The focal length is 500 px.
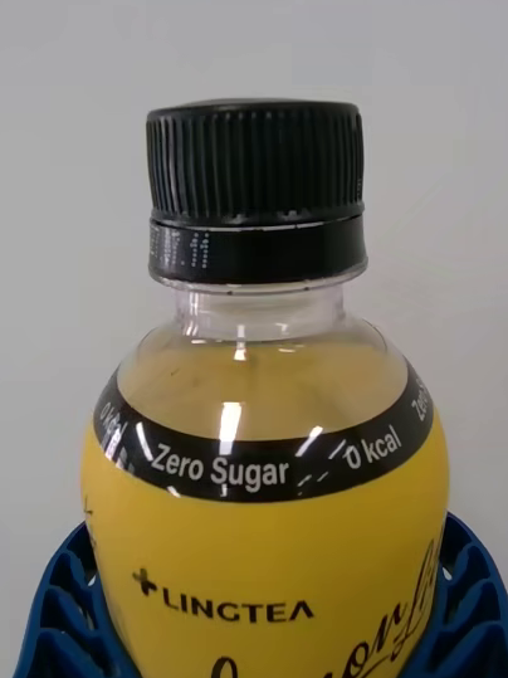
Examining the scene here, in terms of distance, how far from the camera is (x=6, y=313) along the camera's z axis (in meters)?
0.313

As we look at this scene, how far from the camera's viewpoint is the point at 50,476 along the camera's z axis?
336 millimetres

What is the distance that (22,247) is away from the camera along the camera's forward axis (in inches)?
11.73

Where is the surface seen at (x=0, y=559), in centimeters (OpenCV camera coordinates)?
(-19.2, 16.7, 38.1)

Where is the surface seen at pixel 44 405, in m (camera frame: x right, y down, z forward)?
(-0.135, 0.043, 0.322)

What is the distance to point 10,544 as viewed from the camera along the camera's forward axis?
368 millimetres

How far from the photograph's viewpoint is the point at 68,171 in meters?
0.281

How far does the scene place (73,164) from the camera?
280mm

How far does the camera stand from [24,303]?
30.7 centimetres

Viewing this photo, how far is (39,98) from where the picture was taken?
27.9cm

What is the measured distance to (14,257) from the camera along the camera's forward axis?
300 millimetres

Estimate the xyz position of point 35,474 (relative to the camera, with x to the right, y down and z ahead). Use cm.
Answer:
(-14.8, 9.2, 33.9)
